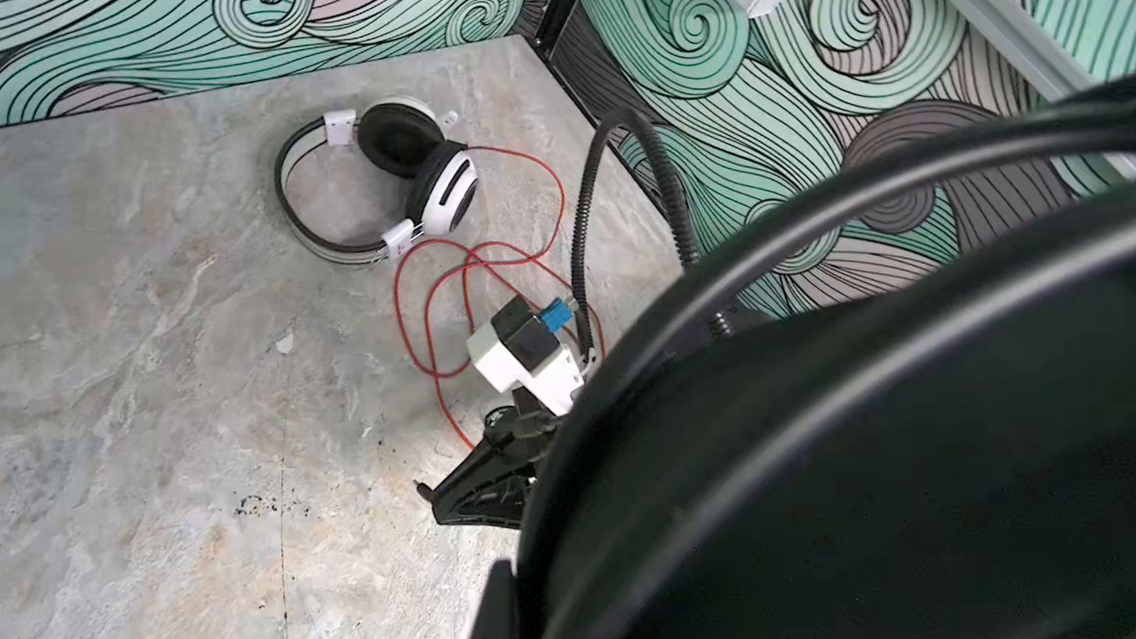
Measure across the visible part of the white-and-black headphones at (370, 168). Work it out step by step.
Physical span ≈ 17.0 cm
Opposite edges: (343, 110), (407, 248)
Apparent span = √((407 − 343)² + (248 − 110)²) = 152 px
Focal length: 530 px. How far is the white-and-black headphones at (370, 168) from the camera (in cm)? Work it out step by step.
Distance = focal length × physical span / apparent span = 530 × 17.0 / 152 = 59.3 cm
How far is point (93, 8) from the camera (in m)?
0.504
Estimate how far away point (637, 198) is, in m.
0.810
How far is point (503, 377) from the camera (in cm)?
30.9
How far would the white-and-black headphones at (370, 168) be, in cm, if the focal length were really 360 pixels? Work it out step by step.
Distance = focal length × physical span / apparent span = 360 × 17.0 / 152 = 40.3 cm
